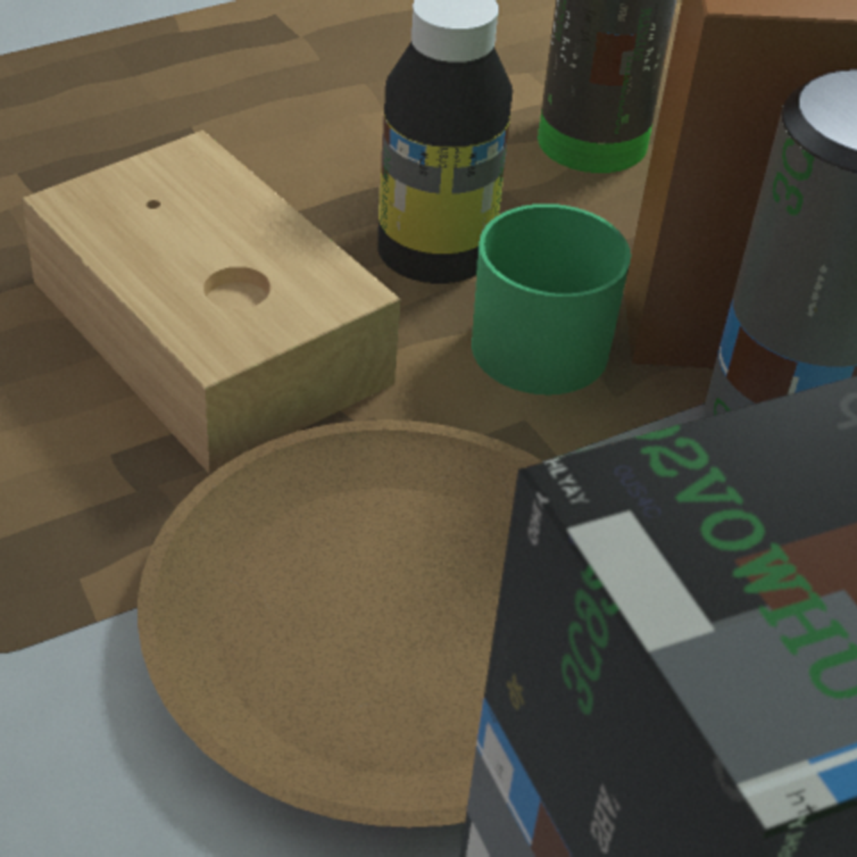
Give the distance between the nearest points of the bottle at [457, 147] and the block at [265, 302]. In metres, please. 0.039
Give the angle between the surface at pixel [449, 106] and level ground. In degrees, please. 63
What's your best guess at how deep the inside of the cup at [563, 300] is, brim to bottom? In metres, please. 0.039
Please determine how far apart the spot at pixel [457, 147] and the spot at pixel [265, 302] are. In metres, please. 0.095
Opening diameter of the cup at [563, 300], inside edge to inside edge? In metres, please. 0.050
